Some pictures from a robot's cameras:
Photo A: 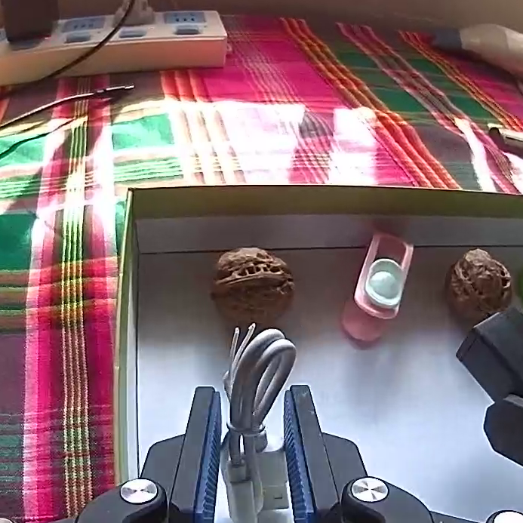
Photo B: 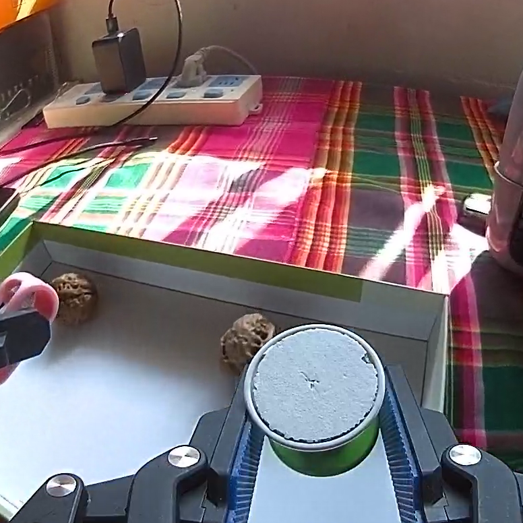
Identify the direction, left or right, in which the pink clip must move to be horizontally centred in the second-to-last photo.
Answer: left
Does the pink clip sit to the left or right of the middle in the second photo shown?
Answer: left
